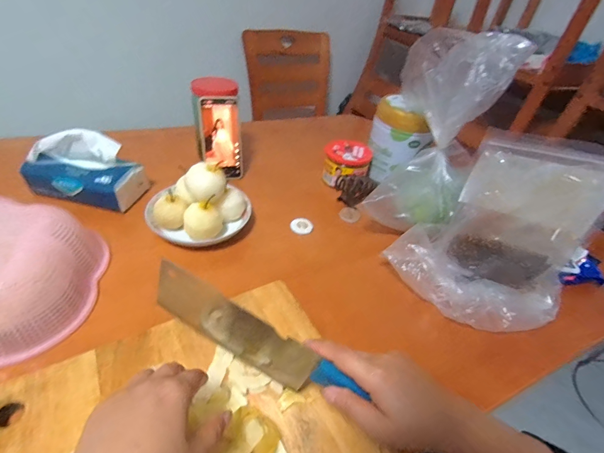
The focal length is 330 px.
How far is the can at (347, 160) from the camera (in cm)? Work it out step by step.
Endpoints: (324, 162), (370, 162)
True size ≈ 10.5 cm
Size in pixels = 370 − 324 = 46 px
Depth = focal length × true size ÷ size in pixels = 330 × 10.5 ÷ 46 = 75.3 cm
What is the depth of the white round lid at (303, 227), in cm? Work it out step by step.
Endpoints: (289, 226), (313, 226)
True size ≈ 4.5 cm
Size in pixels = 313 − 289 = 24 px
Depth = focal length × true size ÷ size in pixels = 330 × 4.5 ÷ 24 = 61.9 cm
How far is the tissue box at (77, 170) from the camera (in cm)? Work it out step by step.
Endpoints: (25, 159), (151, 186)
True size ≈ 22.9 cm
Size in pixels = √((151 − 25)² + (186 − 159)²) = 129 px
Depth = focal length × true size ÷ size in pixels = 330 × 22.9 ÷ 129 = 58.6 cm
